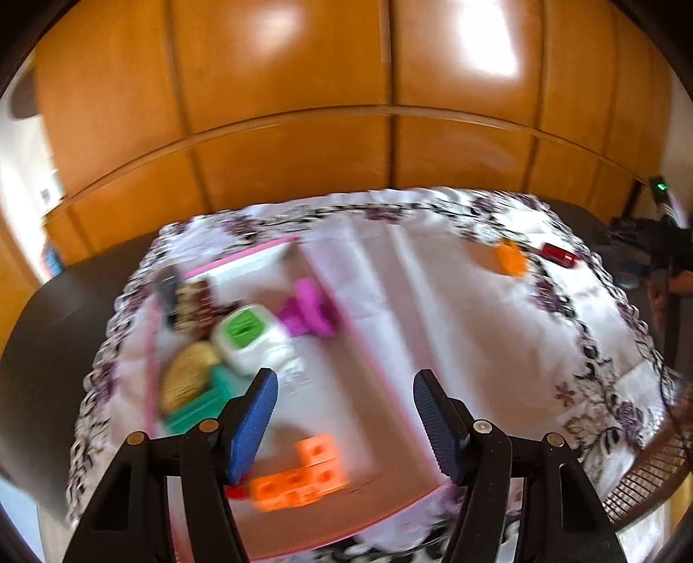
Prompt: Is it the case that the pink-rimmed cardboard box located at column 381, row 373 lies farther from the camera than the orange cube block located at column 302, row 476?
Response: Yes.

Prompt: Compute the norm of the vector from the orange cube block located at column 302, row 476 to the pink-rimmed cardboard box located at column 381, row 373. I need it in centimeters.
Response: Around 11.0 cm.

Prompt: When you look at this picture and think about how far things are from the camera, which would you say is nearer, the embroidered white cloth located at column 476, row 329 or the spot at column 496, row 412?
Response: The spot at column 496, row 412.

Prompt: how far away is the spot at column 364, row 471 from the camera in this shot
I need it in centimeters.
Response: Around 16.2 cm.

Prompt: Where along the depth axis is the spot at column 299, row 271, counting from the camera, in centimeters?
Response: Around 30.7 cm.

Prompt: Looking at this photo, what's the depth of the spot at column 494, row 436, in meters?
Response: Around 0.067 m.

